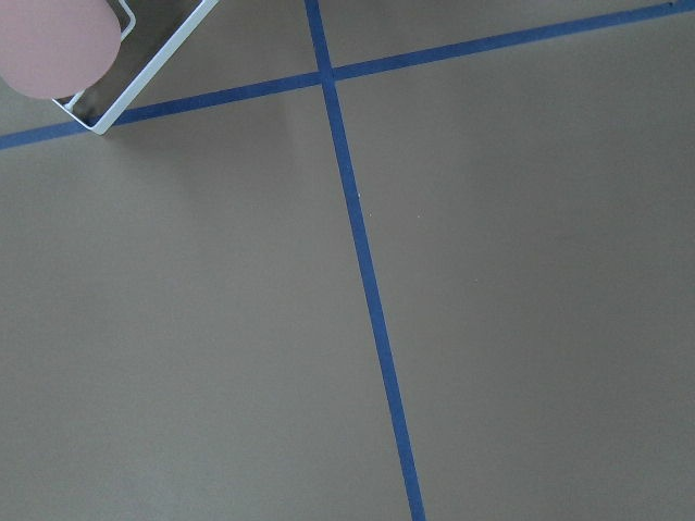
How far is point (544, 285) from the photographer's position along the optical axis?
0.375 metres

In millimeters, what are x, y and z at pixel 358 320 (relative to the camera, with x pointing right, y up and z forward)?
(8, -44, 371)

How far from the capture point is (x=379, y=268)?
0.373 metres

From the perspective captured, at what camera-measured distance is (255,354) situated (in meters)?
0.369

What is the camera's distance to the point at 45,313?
366mm

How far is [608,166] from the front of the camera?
378 mm

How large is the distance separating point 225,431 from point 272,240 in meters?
0.143

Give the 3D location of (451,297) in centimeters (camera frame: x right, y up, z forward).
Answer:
(7.7, -2.7, 37.3)

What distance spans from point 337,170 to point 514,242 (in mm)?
142

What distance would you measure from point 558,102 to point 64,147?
0.366 m

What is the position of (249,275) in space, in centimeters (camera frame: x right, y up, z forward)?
(-7.2, -1.1, 37.0)

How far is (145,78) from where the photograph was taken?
36.6cm

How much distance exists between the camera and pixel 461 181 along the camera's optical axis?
37.5 cm

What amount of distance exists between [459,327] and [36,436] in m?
0.318

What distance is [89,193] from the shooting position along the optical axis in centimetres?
36.9

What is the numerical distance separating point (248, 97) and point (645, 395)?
0.368m

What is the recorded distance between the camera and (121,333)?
0.367m

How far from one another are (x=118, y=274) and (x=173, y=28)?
0.601ft
